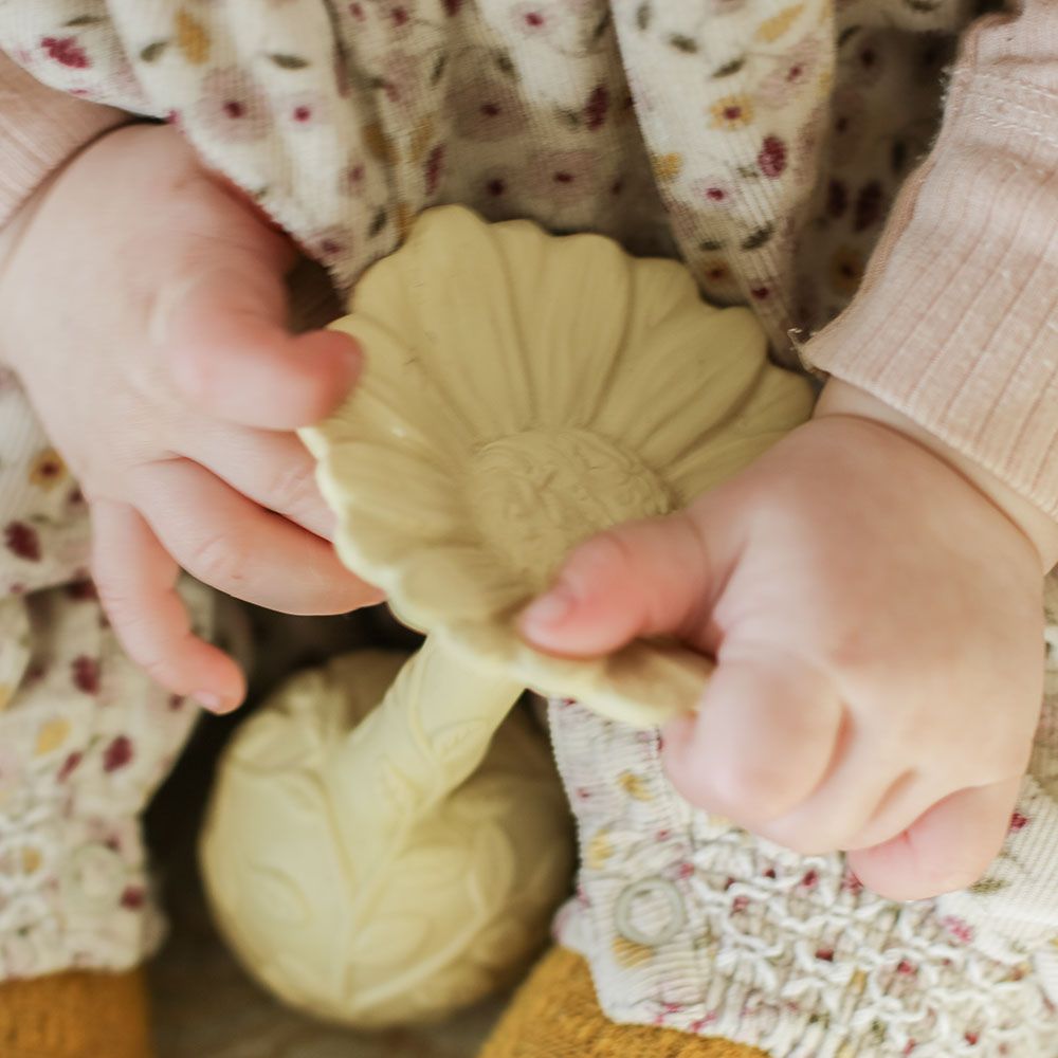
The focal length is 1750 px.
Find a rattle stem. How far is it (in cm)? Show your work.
Pixel: (420, 737)
Opposite edges: (350, 820), (481, 670)
Apparent size = sqrt((481 - 350)^2 + (820 - 670)^2) = 199 px
Physical size: about 2.7 cm
Distance from the camera = focal length * physical size / apparent size = 1750 * 2.7 / 199 = 23.7 cm
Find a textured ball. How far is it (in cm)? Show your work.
Pixel: (385, 842)
Opposite edges: (309, 1010), (458, 671)
Apparent size = sqrt((458 - 309)^2 + (1010 - 671)^2) = 370 px
Physical size: about 5.6 cm
Distance from the camera = focal length * physical size / apparent size = 1750 * 5.6 / 370 = 26.5 cm
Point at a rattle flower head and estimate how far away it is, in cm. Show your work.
Pixel: (535, 435)
Opposite edges: (472, 655), (590, 236)
Apparent size = sqrt((590 - 472)^2 + (655 - 236)^2) = 435 px
Physical size: about 5.0 cm
Distance from the camera = focal length * physical size / apparent size = 1750 * 5.0 / 435 = 20.1 cm
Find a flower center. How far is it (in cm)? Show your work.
Pixel: (555, 495)
Opposite edges: (473, 512), (657, 476)
Apparent size = sqrt((657 - 473)^2 + (512 - 476)^2) = 187 px
Physical size: about 2.1 cm
Distance from the camera = focal length * physical size / apparent size = 1750 * 2.1 / 187 = 19.7 cm
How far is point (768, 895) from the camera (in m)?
0.228
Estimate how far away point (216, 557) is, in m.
0.216
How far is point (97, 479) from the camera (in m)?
0.228
